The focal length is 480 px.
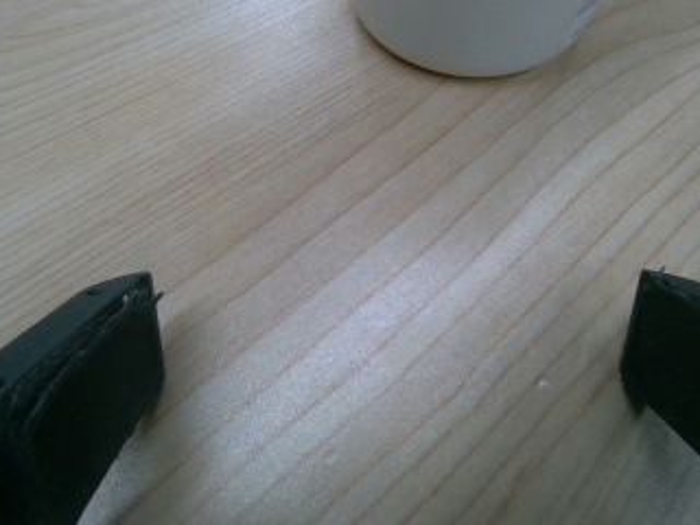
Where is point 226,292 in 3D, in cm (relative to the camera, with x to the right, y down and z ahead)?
(-2.9, 0.7, 11.0)

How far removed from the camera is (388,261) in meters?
0.116

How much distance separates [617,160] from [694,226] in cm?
2.5

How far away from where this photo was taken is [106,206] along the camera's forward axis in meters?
0.118

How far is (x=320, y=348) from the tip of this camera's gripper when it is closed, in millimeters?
20

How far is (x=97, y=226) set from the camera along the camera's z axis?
0.115m

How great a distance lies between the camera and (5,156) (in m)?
0.122

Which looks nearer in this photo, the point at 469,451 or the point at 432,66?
the point at 469,451

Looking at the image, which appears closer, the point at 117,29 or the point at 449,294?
the point at 449,294

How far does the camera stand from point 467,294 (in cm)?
11.3

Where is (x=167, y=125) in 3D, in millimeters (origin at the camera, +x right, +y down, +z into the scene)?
(-50, -38, 130)

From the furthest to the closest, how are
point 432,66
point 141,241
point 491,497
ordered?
point 432,66 → point 141,241 → point 491,497

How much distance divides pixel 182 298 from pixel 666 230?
122 mm

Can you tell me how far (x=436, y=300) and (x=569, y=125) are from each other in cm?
6.9

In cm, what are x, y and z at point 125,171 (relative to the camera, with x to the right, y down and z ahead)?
(-5.9, -2.4, 12.3)

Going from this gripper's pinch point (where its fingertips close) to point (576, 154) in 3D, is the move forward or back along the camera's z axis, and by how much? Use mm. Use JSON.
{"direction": "forward", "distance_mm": 19}

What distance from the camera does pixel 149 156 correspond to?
12.5 centimetres

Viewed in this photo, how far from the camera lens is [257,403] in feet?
0.327

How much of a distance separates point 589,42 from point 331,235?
10.7cm

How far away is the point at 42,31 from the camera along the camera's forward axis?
0.469 feet

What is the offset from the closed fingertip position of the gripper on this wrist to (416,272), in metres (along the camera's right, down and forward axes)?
(0.008, -0.005, 0.001)

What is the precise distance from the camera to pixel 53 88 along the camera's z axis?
0.437ft

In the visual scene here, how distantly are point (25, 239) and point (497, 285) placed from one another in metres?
0.114

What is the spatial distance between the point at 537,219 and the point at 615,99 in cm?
5.2

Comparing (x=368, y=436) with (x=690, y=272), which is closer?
(x=368, y=436)

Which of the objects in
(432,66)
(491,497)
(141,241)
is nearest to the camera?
(491,497)

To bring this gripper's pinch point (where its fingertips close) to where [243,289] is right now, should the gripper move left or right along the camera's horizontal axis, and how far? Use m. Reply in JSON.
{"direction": "left", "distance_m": 0.032}
